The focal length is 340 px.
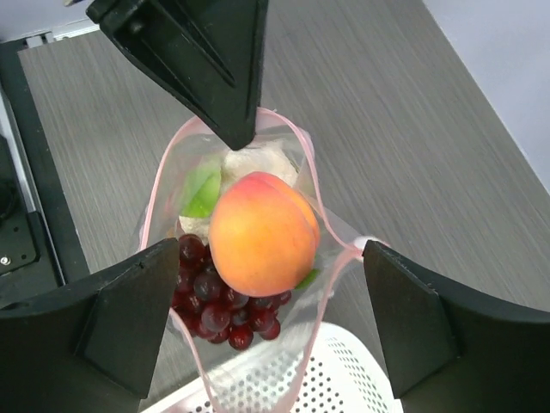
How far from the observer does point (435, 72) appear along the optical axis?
23.43 inches

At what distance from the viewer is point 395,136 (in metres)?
0.554

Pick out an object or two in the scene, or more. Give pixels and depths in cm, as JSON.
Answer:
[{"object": "orange fruit", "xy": [262, 232], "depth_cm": 20.0}]

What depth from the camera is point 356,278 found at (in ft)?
1.595

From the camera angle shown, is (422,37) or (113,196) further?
(422,37)

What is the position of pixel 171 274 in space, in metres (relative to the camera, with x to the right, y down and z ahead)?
(-0.043, 0.028, 0.137)

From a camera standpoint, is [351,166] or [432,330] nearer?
[432,330]

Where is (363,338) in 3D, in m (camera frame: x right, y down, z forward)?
(0.121, 0.184, 0.465)

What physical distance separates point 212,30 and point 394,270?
118mm

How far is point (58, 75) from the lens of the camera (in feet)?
1.710

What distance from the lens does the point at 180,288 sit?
231 mm

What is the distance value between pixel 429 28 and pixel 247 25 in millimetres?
621

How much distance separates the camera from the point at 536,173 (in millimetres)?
564

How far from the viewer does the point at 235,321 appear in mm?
254

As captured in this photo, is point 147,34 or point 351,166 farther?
point 351,166

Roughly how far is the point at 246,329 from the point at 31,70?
539 millimetres

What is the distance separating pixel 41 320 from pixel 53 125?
544mm

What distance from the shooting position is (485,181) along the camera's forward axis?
1.803 feet
